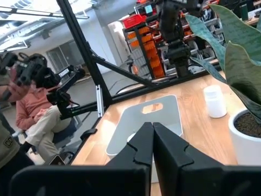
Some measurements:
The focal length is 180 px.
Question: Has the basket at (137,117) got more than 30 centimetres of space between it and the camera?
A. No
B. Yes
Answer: B

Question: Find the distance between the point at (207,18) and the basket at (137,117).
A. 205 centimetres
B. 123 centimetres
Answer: A

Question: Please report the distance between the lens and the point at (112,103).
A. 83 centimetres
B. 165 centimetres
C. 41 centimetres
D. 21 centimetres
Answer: A

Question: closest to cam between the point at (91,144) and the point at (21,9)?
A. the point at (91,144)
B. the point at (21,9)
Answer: A

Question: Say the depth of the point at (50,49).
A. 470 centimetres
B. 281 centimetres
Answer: A

